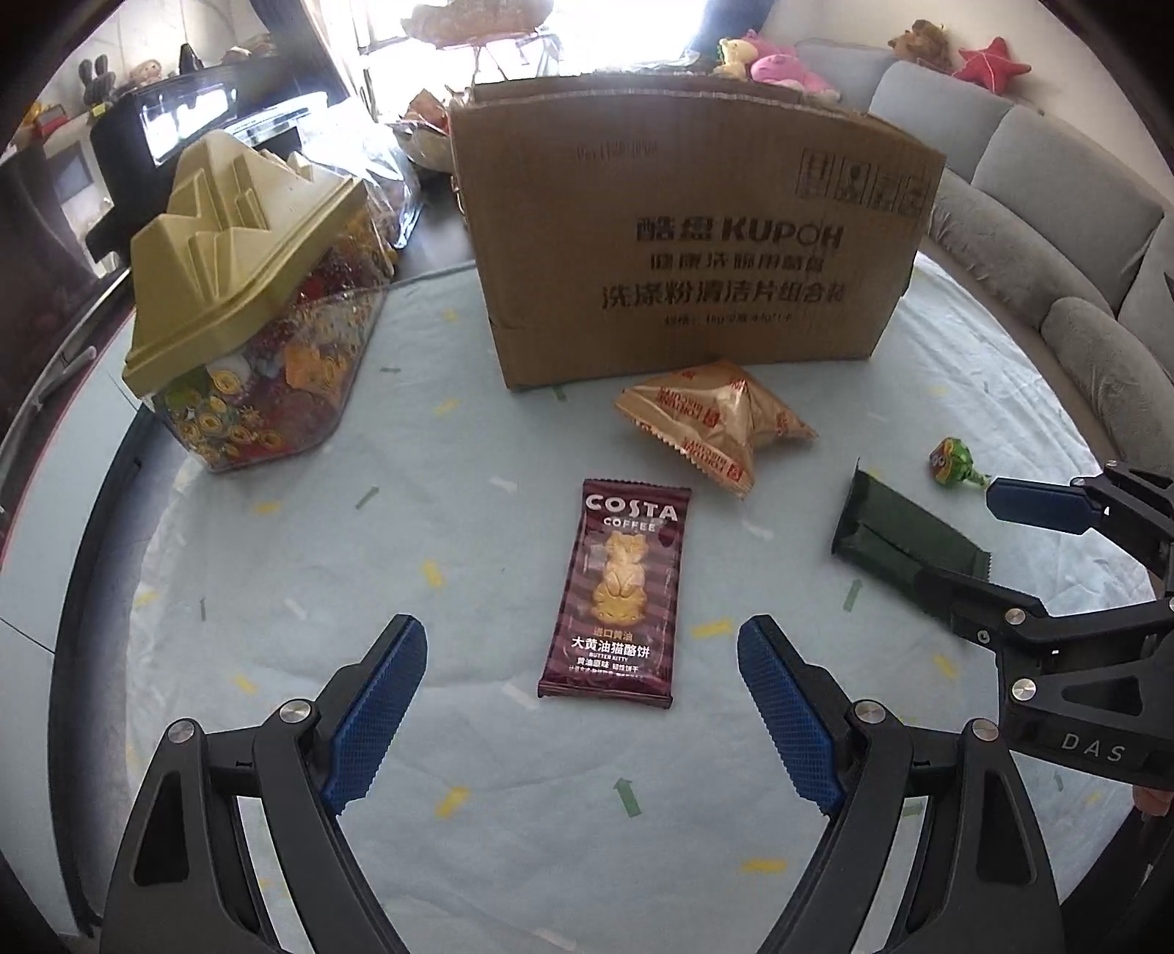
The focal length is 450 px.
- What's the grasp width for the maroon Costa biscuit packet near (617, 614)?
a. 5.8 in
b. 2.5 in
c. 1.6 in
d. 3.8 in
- c. 1.6 in
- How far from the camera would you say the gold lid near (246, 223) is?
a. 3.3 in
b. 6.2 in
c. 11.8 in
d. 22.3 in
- b. 6.2 in
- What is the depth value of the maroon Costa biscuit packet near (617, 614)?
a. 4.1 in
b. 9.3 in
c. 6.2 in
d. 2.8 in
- c. 6.2 in
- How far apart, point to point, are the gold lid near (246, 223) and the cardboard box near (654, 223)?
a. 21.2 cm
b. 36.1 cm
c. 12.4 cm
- a. 21.2 cm
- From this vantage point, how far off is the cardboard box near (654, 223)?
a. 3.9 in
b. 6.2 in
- b. 6.2 in
